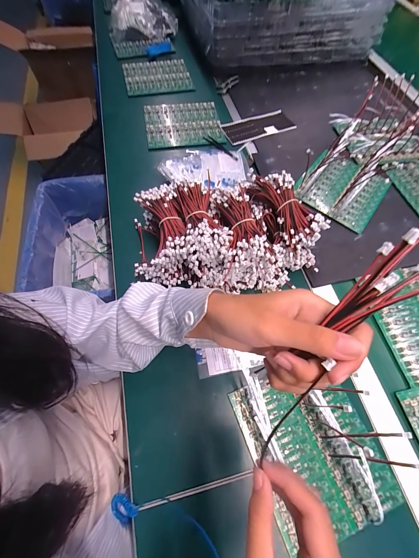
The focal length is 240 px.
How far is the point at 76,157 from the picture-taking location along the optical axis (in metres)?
1.065

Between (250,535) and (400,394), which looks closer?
(250,535)

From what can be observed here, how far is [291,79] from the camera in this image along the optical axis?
29.68 inches

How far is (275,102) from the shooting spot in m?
0.677

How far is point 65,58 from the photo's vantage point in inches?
45.86

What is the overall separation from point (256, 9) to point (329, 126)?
1.199ft

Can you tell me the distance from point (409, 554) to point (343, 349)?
39.6 centimetres

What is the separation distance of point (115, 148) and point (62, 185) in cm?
23.6

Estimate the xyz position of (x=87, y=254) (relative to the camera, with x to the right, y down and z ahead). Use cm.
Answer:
(-40.4, -8.0, 78.5)

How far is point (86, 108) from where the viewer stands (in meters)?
1.335

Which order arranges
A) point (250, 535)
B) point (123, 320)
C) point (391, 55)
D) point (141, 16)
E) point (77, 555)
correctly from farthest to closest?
point (391, 55) → point (141, 16) → point (77, 555) → point (123, 320) → point (250, 535)

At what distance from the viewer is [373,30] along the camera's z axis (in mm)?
715

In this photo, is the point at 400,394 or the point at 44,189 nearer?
the point at 400,394

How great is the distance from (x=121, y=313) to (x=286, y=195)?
352 millimetres

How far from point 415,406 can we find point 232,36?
98.6cm

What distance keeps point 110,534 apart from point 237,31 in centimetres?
115.2

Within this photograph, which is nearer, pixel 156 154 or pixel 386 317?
pixel 386 317

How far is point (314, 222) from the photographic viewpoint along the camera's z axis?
39.9cm

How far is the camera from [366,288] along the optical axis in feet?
0.476

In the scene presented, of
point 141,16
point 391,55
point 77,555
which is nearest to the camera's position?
point 77,555

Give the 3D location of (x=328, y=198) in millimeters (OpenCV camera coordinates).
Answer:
(267, -180, 537)

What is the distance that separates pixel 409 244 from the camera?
12.7 centimetres

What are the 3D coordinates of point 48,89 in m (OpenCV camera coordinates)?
(-0.846, -0.997, 1.242)
